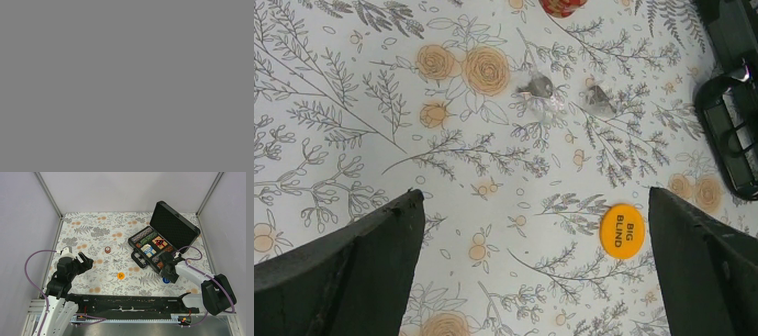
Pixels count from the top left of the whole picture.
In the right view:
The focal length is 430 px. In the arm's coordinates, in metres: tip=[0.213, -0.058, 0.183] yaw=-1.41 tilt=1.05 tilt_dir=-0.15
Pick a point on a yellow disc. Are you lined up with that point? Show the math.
Yellow disc: pixel (622, 231)
Going straight down, the gripper lands at: (421, 197)
Gap right in the picture ≈ 0.177 m
Gap up in the picture ≈ -0.031 m
Picture right, in the arm's axes = (cos(yaw), sin(yaw)) = (cos(-1.41), sin(-1.41)) = (0.160, -0.987)
Picture up, in the arm's axes = (-sin(yaw), cos(yaw)) = (0.987, 0.160)
Move = gap right × picture right + gap up × picture up = 0.177 × (0.160, -0.987) + (-0.031) × (0.987, 0.160) = (-0.002, -0.180) m
Goal = tip + move = (0.213, -0.058) + (-0.002, -0.180) = (0.211, -0.238) m
Distance to move = √((-0.002)² + (-0.180)²) = 0.180 m
Lined up (within 0.02 m)? 0.180 ≥ 0.02, so no
